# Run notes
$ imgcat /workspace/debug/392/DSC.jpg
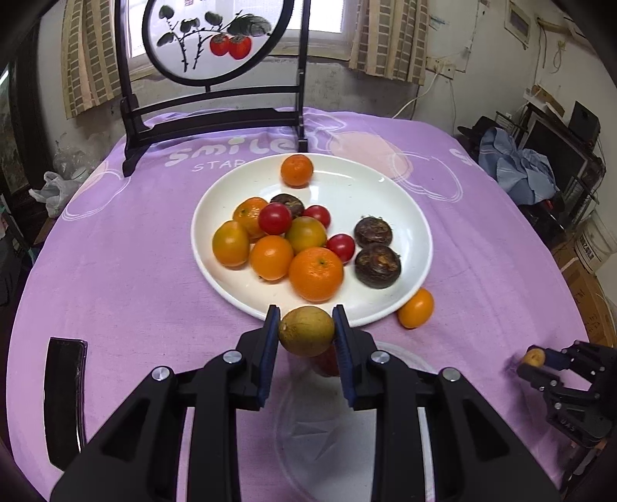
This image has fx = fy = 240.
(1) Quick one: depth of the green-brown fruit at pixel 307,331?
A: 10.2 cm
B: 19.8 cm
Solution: A
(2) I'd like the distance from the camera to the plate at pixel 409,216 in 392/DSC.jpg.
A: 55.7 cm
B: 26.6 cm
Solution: B
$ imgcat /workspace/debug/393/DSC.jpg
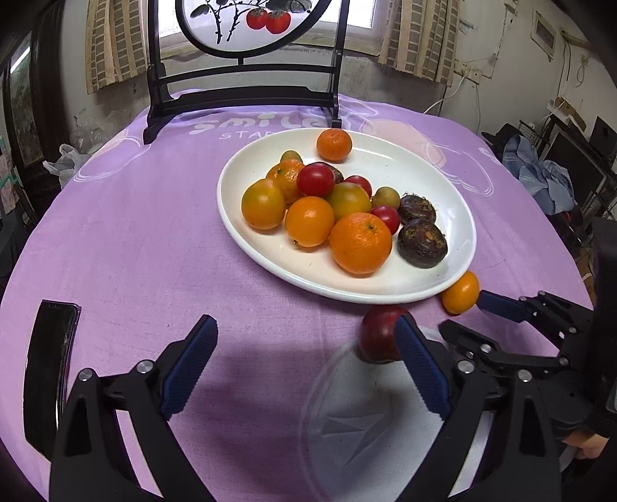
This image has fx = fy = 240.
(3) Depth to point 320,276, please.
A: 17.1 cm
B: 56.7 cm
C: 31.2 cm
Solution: A
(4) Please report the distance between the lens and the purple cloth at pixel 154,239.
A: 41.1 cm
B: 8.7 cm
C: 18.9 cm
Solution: C
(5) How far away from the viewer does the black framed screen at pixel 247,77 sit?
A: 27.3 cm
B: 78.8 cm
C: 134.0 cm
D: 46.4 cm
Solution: B
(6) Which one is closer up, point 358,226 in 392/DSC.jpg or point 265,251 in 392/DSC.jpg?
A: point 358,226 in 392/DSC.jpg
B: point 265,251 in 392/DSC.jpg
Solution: B
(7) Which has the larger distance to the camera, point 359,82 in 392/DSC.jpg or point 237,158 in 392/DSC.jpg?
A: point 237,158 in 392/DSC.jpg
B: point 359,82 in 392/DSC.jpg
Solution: B
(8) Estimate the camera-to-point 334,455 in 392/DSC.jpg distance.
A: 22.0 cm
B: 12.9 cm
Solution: B
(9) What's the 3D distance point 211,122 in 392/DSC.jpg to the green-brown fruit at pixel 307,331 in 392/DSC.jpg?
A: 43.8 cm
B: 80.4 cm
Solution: A
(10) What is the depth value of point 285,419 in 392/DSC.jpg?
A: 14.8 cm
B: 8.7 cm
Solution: A
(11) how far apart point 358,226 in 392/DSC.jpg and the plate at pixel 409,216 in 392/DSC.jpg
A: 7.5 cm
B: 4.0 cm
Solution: A
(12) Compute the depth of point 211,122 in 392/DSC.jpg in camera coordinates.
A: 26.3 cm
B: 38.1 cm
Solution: B
